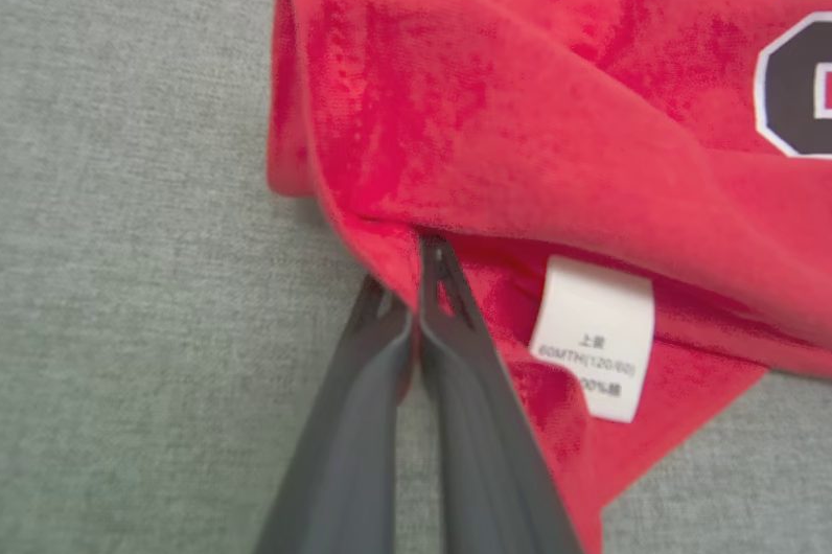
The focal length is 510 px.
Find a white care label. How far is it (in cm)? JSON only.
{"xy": [594, 321], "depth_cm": 10.7}
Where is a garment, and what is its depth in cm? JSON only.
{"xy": [594, 83], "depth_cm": 9.2}
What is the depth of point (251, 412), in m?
0.099
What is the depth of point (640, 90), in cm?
14.9
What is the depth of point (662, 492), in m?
0.112
